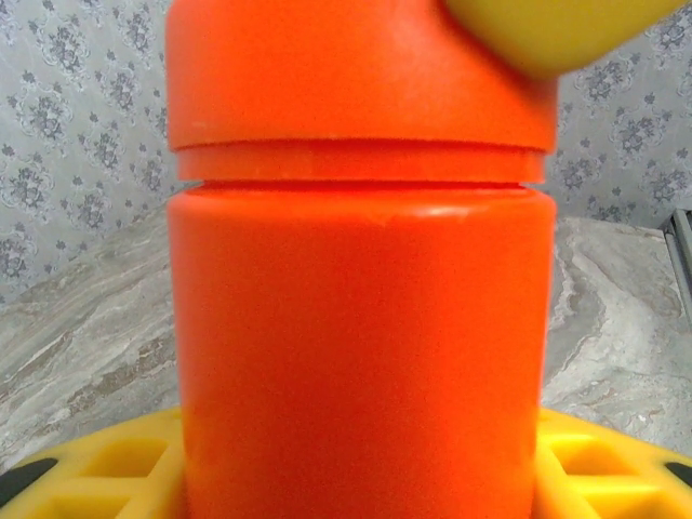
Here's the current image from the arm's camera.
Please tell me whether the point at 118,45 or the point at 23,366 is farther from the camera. the point at 118,45
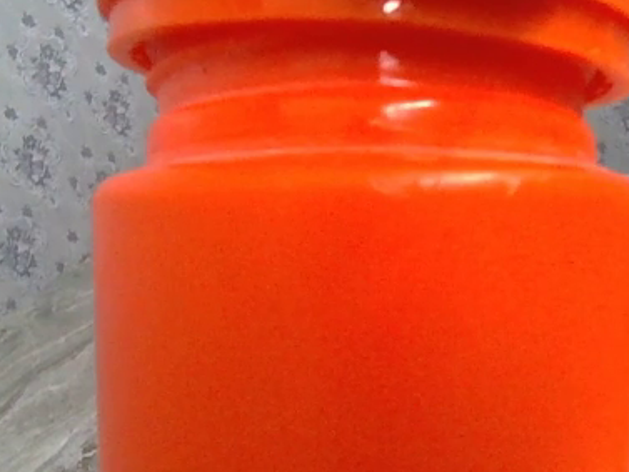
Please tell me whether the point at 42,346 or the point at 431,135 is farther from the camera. the point at 42,346
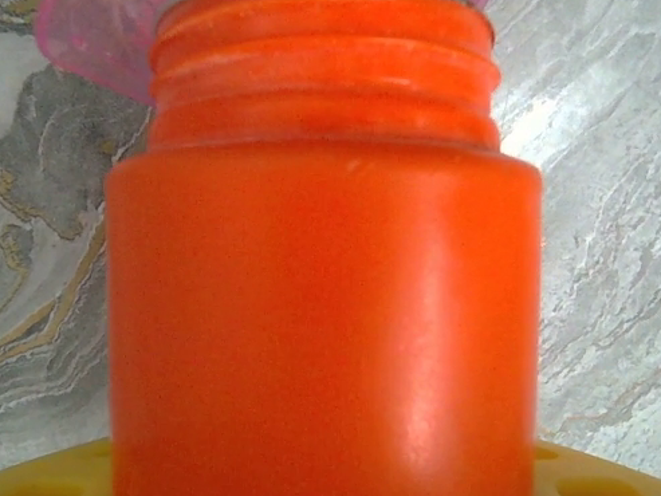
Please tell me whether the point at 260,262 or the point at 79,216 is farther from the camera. the point at 79,216
